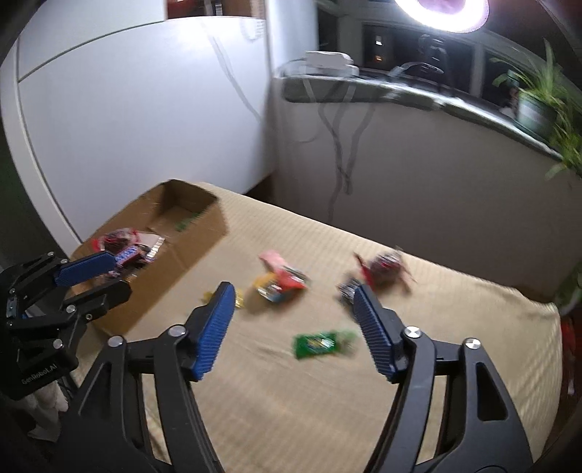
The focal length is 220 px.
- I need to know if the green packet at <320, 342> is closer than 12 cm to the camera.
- No.
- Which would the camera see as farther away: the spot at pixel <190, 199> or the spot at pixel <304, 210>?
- The spot at pixel <304, 210>.
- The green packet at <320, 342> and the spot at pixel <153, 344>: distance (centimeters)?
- About 18.3 cm.
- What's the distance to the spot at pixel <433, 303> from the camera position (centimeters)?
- About 23.1 cm.
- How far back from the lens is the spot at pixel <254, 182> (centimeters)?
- About 69.2 cm.
